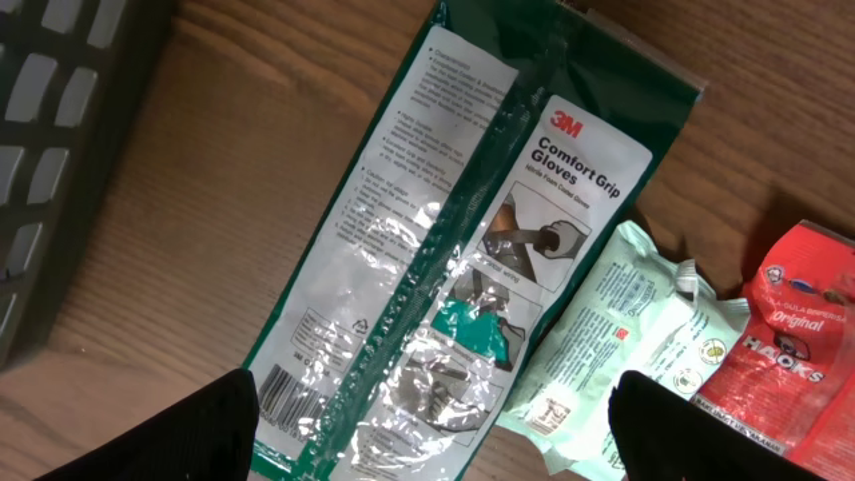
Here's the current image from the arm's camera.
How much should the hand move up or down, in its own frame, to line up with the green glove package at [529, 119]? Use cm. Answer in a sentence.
The gripper's vertical error to the green glove package at [529, 119], expressed in its own frame, is 3.2 cm up.
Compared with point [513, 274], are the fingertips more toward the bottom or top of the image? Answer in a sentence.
The fingertips are closer to the bottom edge than point [513, 274].
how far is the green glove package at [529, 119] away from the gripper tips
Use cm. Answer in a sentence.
Distance from the claw tips to the green glove package at [529, 119] is estimated at 15.6 cm.
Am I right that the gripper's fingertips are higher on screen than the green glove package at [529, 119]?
No.
